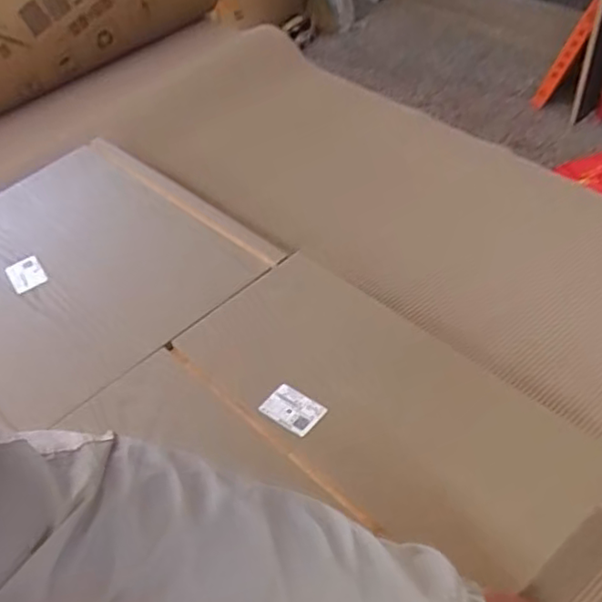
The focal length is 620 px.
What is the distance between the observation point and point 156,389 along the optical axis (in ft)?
2.097

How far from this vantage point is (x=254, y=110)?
1244 mm

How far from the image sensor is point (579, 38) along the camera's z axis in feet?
7.029

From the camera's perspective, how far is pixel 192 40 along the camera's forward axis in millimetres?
1302

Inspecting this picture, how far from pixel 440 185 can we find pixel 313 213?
26.8 centimetres

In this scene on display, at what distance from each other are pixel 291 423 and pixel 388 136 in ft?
2.692

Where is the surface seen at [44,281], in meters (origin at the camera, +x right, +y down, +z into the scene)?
(-0.310, -0.013, 0.775)

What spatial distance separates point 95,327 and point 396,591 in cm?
49.7

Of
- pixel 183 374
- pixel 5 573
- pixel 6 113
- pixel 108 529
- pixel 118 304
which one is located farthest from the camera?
pixel 6 113

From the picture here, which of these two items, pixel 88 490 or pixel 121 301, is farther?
pixel 121 301

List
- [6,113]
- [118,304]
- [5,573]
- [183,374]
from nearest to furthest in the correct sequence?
[5,573] < [183,374] < [118,304] < [6,113]

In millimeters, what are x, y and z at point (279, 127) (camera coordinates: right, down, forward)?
(-38, -308, 1252)

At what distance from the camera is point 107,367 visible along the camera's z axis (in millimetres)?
669

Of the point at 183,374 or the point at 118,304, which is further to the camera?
the point at 118,304

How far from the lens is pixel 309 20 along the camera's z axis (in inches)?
109.38

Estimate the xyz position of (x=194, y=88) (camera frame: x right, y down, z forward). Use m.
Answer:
(-0.187, -0.359, 1.207)

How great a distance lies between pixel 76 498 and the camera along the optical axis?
0.301 metres

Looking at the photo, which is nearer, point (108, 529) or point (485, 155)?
point (108, 529)

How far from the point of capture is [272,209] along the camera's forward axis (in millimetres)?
1342

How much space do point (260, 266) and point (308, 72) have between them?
596 mm

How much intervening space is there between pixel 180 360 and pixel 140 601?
14.19 inches

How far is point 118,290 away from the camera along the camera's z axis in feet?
2.495

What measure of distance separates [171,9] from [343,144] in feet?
1.316
